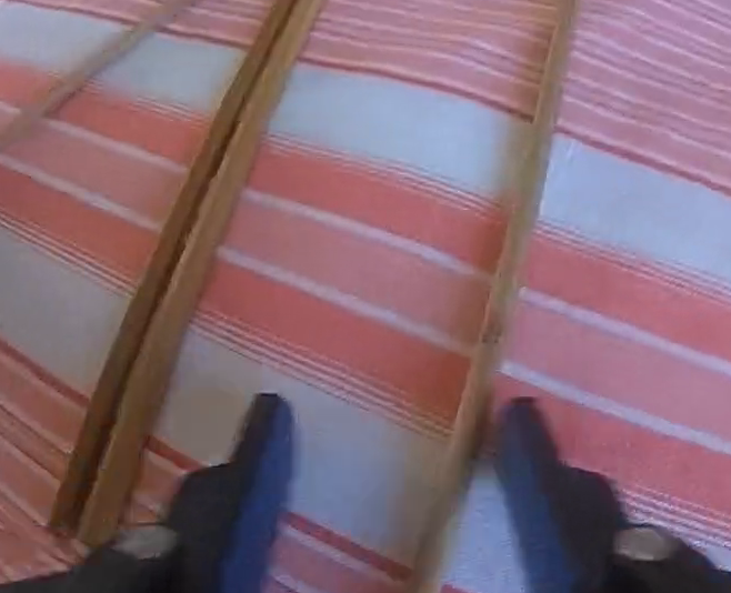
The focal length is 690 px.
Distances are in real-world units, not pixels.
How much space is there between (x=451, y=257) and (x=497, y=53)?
65 mm

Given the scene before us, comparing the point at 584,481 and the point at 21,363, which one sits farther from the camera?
the point at 21,363

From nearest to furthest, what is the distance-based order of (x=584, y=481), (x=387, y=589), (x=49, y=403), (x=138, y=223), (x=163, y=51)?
(x=584, y=481)
(x=387, y=589)
(x=49, y=403)
(x=138, y=223)
(x=163, y=51)

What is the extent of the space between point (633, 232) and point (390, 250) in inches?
2.21

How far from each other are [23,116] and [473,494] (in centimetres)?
17.3

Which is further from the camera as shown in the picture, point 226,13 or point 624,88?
point 226,13

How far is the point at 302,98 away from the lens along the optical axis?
177 mm

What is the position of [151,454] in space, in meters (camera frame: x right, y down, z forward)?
(-0.045, 0.034, 0.135)

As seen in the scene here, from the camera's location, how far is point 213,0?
20.5cm

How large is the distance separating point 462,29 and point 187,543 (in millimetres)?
156

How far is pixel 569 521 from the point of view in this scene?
0.086 meters

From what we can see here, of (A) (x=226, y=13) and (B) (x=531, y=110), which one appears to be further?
(A) (x=226, y=13)

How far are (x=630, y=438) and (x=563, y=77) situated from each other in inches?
3.85

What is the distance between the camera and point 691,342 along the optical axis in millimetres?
134

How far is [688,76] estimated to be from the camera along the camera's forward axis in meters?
0.168

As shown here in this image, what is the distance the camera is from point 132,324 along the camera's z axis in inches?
5.92

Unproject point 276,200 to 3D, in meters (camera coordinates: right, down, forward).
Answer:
(-0.022, -0.023, 0.162)

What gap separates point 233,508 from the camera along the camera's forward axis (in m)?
0.088

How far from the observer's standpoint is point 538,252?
0.486 ft

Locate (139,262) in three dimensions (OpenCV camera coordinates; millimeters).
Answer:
(-55, -8, 160)

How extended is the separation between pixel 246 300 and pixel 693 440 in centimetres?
10.0

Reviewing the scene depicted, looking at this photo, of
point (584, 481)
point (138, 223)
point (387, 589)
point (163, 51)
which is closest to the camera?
point (584, 481)

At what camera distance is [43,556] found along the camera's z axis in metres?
0.128
